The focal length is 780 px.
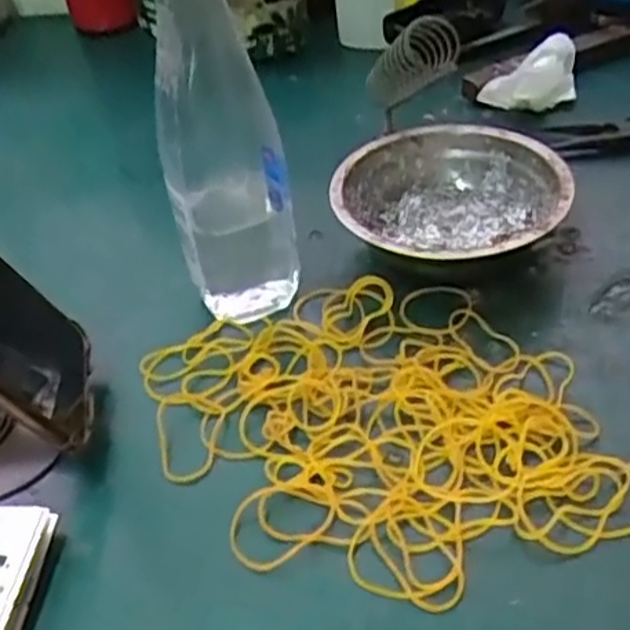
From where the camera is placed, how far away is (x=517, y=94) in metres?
0.488

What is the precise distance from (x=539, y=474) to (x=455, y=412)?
48 millimetres

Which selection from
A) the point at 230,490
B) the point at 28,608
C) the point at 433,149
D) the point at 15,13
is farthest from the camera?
the point at 15,13

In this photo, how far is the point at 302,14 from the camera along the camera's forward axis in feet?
2.010

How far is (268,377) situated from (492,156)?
18.7cm

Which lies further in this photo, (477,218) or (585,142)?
(585,142)

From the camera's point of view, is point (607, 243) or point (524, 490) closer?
point (524, 490)

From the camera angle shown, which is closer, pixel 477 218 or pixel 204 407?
pixel 204 407

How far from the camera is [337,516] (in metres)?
0.317

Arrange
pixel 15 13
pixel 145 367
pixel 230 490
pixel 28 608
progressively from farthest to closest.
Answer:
pixel 15 13
pixel 145 367
pixel 230 490
pixel 28 608

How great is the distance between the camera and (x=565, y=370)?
36.4 cm

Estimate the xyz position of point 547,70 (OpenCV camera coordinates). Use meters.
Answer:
(0.140, -0.147, 0.466)

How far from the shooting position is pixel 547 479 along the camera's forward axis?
12.30 inches

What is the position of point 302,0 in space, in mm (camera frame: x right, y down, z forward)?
(-9, -242, 608)

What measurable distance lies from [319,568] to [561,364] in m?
0.151

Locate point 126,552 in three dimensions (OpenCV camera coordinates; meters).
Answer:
(-0.077, 0.097, 0.323)

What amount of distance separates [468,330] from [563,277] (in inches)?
2.63

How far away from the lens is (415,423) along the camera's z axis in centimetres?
34.3

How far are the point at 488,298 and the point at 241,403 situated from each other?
0.136 metres

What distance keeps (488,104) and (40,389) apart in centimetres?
32.7

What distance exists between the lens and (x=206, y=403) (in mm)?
368

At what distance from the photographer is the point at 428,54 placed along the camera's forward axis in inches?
16.49

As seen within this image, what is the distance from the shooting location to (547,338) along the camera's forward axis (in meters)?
0.377
